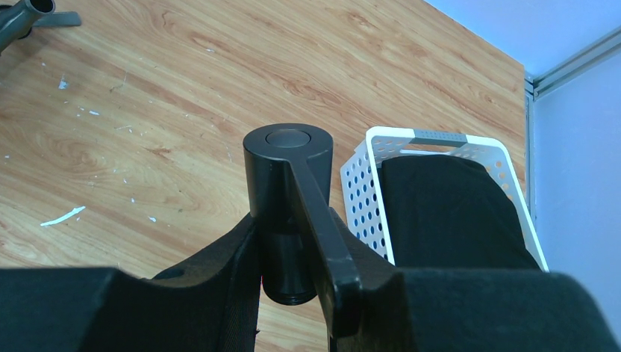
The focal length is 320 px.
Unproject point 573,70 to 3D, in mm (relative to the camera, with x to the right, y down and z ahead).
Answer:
(517, -207, 627)

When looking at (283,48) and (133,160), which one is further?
(283,48)

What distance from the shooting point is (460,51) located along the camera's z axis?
23.35 inches

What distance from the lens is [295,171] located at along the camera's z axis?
9.1 centimetres

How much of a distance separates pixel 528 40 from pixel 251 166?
0.740 metres

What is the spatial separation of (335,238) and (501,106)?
62.6 cm

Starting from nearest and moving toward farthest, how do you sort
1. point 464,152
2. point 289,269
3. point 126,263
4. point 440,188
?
point 289,269 → point 126,263 → point 440,188 → point 464,152

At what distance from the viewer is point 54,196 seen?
28.2cm

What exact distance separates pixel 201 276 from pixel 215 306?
0.013m

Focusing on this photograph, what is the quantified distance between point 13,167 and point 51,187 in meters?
0.035

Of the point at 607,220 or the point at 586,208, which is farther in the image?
the point at 586,208

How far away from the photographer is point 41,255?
26.4 centimetres

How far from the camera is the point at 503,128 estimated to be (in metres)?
0.559

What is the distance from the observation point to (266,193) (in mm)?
102

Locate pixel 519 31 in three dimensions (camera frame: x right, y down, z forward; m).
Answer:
(0.407, -0.280, 0.618)

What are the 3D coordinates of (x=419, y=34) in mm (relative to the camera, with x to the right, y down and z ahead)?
(194, -250, 565)

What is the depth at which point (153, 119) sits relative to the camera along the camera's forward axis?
339 millimetres

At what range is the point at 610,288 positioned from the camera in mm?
430

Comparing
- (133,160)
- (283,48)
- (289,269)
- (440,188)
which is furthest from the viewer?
(283,48)

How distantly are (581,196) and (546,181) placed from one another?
73 millimetres

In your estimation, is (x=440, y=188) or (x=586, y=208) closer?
(x=440, y=188)

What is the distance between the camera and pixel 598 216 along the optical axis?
0.480 m

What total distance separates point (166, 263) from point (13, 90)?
0.722 feet
